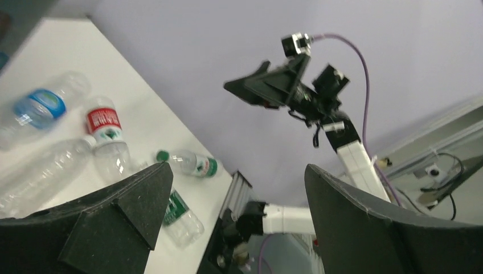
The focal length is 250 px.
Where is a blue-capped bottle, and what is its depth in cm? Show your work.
Pixel: (29, 116)
Endpoints: (31, 92), (51, 127)
Size in the image = √((51 − 31)² + (127 − 92)²) = 40 px
Real size ≈ 6.9 cm
Depth = focal length × real size ÷ size in the image = 250 × 6.9 ÷ 40 = 43.1 cm
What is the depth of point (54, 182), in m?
0.432
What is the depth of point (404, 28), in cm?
69.7
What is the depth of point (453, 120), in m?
0.741
